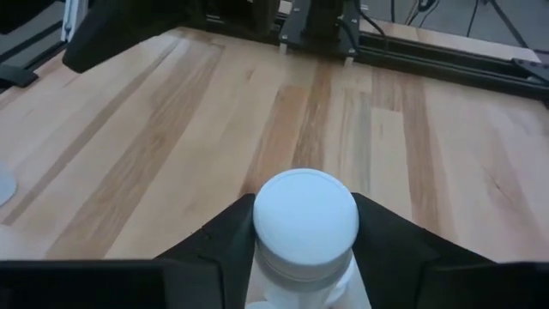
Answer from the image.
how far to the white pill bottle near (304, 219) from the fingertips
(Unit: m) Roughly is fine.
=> 0.02 metres away.
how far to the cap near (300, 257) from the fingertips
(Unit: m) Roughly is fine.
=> 0.03 metres away.
